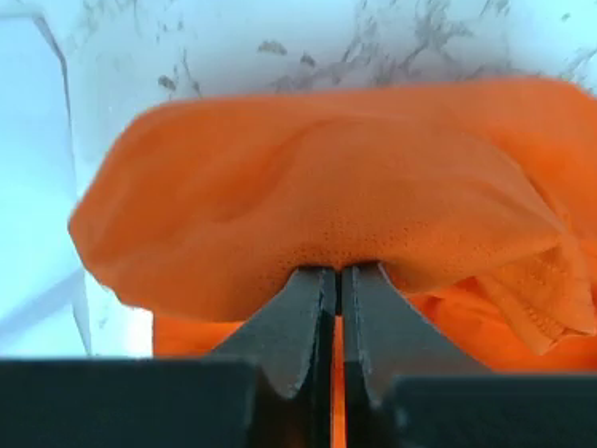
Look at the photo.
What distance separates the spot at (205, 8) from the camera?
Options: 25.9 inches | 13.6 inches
13.6 inches

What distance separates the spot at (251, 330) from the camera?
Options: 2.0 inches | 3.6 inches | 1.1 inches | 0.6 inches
3.6 inches

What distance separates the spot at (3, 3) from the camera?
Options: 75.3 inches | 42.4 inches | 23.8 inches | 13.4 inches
13.4 inches

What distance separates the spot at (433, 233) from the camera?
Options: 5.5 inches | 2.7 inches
5.5 inches

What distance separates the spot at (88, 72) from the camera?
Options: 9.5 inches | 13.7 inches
13.7 inches

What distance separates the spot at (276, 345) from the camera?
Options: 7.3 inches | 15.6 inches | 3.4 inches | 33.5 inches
3.4 inches

